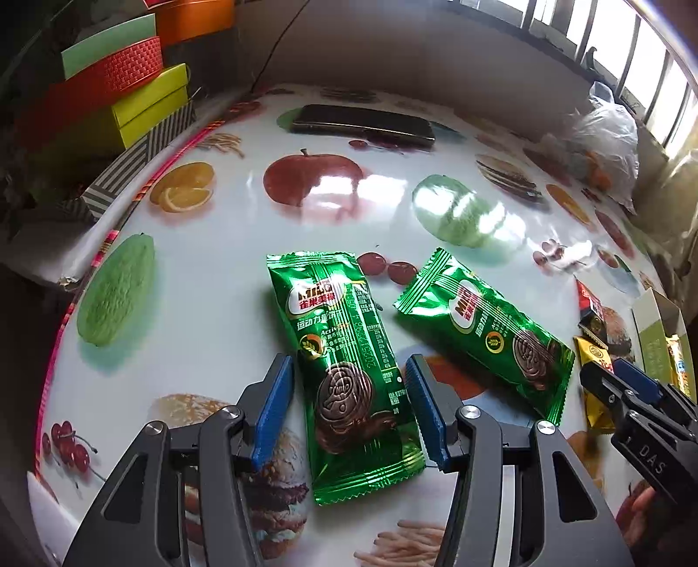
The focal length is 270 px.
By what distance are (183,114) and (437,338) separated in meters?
0.409

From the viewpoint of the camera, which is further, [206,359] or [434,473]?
[206,359]

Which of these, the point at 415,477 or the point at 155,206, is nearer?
the point at 415,477

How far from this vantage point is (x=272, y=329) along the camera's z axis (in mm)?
137

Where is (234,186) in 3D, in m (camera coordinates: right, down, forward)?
(-0.093, -0.087, 0.195)

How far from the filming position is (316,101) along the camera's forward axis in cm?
31.4

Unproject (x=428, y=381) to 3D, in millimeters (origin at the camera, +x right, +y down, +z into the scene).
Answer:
(30, 33, 93)

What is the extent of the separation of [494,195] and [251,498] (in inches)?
11.88

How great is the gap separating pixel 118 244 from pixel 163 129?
19.2 cm

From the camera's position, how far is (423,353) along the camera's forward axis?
13.7 centimetres

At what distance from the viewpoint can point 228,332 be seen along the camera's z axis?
133 mm

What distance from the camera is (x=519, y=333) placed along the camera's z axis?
13.2cm

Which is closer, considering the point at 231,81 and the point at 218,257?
the point at 218,257

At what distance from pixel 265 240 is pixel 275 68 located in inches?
16.38

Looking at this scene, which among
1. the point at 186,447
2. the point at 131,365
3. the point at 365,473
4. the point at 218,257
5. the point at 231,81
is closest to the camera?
the point at 186,447

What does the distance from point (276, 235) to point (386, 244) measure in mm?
73

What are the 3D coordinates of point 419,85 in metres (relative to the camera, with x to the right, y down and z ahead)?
(0.130, -0.376, 0.367)

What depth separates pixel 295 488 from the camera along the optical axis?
0.317 feet

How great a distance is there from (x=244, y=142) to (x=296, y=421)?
0.865 feet

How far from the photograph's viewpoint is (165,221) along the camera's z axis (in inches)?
6.72

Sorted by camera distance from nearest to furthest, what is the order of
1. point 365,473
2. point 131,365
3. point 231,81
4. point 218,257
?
1. point 365,473
2. point 131,365
3. point 218,257
4. point 231,81

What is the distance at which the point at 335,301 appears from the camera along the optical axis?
12.6 cm

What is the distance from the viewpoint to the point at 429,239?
0.181 meters
